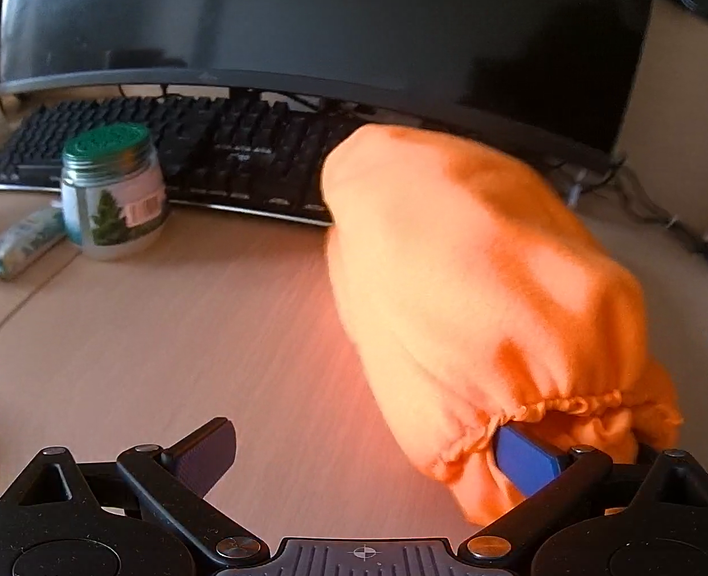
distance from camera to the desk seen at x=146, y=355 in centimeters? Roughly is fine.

approx. 21 cm

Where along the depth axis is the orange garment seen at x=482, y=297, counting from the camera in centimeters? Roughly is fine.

approx. 17 cm

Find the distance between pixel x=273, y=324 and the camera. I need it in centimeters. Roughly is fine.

approx. 24 cm

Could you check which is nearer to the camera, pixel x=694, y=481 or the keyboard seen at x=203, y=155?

pixel x=694, y=481

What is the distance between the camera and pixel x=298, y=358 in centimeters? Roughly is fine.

approx. 22 cm

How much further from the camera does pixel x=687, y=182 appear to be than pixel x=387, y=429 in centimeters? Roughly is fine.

approx. 21 cm

